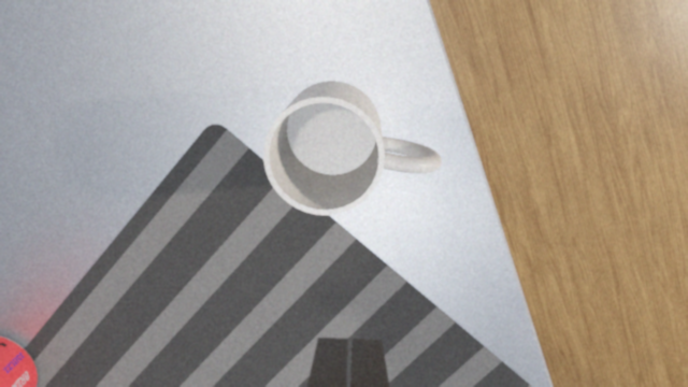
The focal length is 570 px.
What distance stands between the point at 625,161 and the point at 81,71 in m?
1.13

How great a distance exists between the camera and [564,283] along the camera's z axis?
1300 mm

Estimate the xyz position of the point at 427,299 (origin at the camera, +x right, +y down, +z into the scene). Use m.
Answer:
(0.062, 0.079, 0.425)

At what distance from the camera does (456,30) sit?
1143 millimetres

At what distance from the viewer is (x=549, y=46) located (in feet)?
3.76

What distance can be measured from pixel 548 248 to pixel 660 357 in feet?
1.31

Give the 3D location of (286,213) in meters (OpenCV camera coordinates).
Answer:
(-0.041, 0.014, 0.409)

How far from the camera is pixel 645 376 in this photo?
1.36 metres

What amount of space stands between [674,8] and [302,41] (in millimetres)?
1037

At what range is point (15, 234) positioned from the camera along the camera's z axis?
423 mm

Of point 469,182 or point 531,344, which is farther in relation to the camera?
point 531,344

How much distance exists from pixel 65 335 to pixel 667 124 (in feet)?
3.89

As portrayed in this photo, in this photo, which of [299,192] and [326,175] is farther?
[326,175]

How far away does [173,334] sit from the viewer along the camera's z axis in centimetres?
44.3

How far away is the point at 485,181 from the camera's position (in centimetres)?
39.7

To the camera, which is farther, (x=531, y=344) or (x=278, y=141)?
(x=531, y=344)

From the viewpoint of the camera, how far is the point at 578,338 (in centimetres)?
134.1

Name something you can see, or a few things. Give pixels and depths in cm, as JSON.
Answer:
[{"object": "mug", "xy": [335, 149], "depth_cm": 39.0}]
